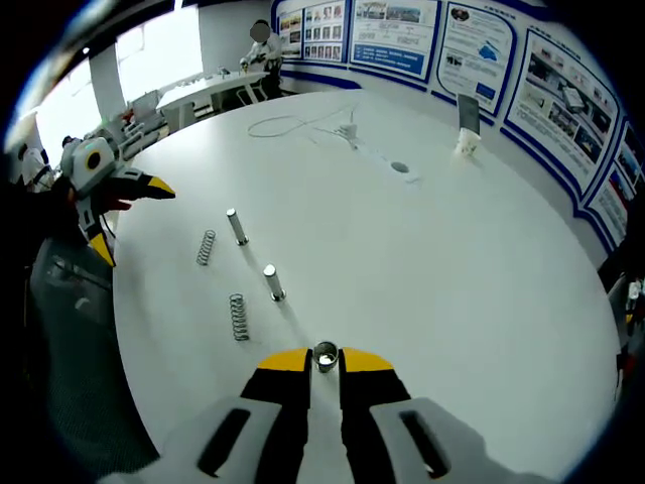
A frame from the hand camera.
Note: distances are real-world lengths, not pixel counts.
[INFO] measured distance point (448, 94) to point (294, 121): 1.809 m
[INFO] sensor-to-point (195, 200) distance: 0.329 m
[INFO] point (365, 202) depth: 0.335 m
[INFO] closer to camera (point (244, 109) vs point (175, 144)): Point (175, 144)
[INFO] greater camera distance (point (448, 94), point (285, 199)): Point (448, 94)
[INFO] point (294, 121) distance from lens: 0.543 m
